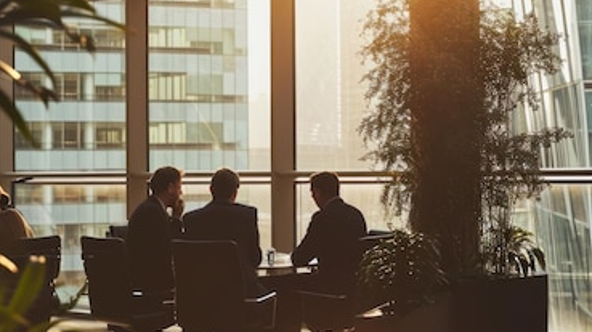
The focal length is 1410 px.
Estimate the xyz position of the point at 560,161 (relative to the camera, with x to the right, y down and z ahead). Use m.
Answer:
(1.94, -0.04, 10.38)

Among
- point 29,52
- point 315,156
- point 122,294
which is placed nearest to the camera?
point 29,52

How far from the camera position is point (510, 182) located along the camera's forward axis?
9293 millimetres

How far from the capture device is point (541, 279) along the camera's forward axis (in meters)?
9.45

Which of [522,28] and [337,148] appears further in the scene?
[337,148]

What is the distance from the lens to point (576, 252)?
10317mm

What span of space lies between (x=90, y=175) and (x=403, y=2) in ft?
17.1

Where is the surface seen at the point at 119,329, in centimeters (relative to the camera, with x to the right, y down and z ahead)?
(-115, 106, 913)

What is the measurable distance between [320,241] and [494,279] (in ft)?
4.18

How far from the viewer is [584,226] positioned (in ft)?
33.6

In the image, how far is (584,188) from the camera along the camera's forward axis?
10.2 metres

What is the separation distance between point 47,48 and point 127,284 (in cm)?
545

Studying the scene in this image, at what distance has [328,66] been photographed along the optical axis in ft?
40.0

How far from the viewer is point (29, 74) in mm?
14004

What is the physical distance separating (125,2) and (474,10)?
16.7 feet

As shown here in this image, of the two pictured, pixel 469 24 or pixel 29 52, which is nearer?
pixel 29 52

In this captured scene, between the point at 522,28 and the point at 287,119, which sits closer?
the point at 522,28

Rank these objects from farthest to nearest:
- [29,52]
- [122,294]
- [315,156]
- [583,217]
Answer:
1. [315,156]
2. [583,217]
3. [122,294]
4. [29,52]

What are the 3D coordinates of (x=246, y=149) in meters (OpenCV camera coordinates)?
(-0.45, -0.15, 12.81)

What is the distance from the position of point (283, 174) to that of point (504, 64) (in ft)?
11.4

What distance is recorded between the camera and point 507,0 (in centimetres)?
1078

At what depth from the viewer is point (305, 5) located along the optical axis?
40.2 feet

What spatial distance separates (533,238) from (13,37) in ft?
29.7
